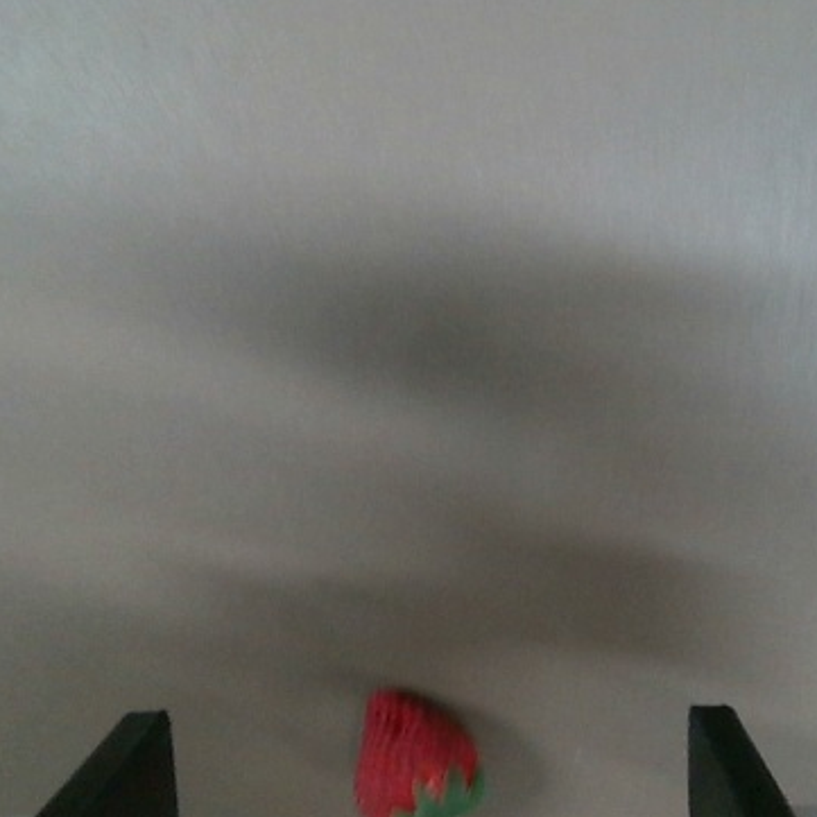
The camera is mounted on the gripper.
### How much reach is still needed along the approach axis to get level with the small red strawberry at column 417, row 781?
Around 1.6 in.

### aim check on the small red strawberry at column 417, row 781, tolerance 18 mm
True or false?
False.

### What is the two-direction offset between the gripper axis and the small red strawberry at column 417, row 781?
0.2 in left and 1.4 in down.

